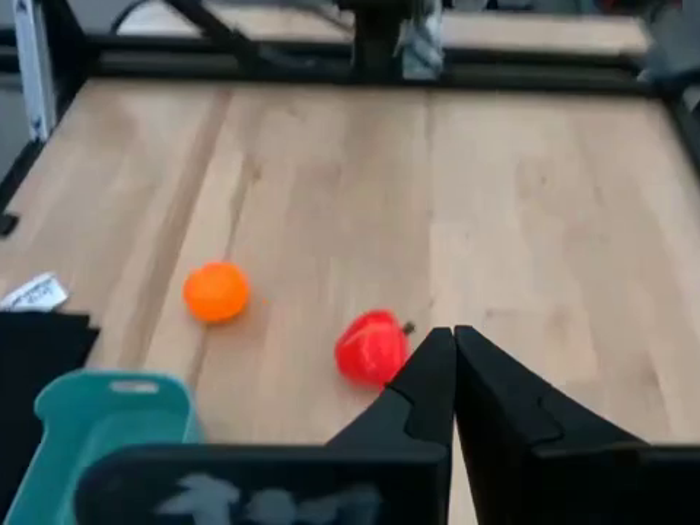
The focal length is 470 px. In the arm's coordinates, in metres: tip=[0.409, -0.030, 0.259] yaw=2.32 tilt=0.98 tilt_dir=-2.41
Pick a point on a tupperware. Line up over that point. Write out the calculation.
Tupperware: at (102, 416)
Going straight down, the gripper lands at: (413, 516)
Error right in the image ≈ -0.227 m
Error up in the image ≈ 0.062 m
Image right, in the arm's axes = (cos(yaw), sin(yaw)) = (cos(2.32), sin(2.32)) = (-0.681, 0.732)
Image up, in the arm's axes = (-sin(yaw), cos(yaw)) = (-0.732, -0.681)
Move = error right × image right + error up × image up = -0.227 × (-0.681, 0.732) + 0.062 × (-0.732, -0.681) = (0.109, -0.208) m
Target = tip + move = (0.409, -0.030) + (0.109, -0.208) = (0.518, -0.238) m
Distance to move = √(0.109² + (-0.208)²) = 0.235 m
Lined up before moving (within 0.02 m)? 0.235 ≥ 0.02, so no
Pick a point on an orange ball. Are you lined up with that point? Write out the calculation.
Orange ball: at (216, 292)
Going straight down, the gripper lands at: (413, 516)
Error right in the image ≈ -0.159 m
Error up in the image ≈ 0.156 m
Image right, in the arm's axes = (cos(yaw), sin(yaw)) = (cos(2.32), sin(2.32)) = (-0.681, 0.732)
Image up, in the arm's axes = (-sin(yaw), cos(yaw)) = (-0.732, -0.681)
Move = error right × image right + error up × image up = -0.159 × (-0.681, 0.732) + 0.156 × (-0.732, -0.681) = (-0.006, -0.223) m
Target = tip + move = (0.409, -0.030) + (-0.006, -0.223) = (0.403, -0.253) m
Distance to move = √((-0.006)² + (-0.223)²) = 0.223 m
Lined up (within 0.02 m)? 0.223 ≥ 0.02, so no
